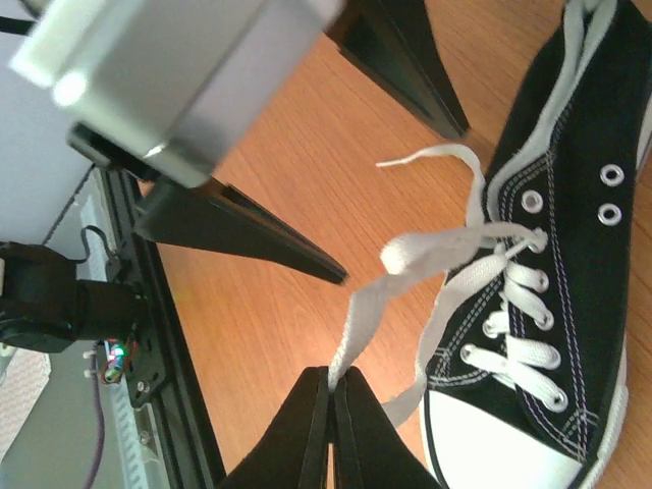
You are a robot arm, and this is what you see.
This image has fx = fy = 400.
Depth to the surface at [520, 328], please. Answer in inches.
6.7 in from the camera.
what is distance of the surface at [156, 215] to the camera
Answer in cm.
The camera is 11.6 cm from the surface at [156, 215].
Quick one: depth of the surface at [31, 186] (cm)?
Around 61.1 cm.
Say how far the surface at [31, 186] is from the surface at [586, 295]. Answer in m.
Best guess: 0.728 m.
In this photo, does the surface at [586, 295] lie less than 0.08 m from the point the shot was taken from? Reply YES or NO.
NO
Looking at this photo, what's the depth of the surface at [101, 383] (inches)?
Around 18.4 in.
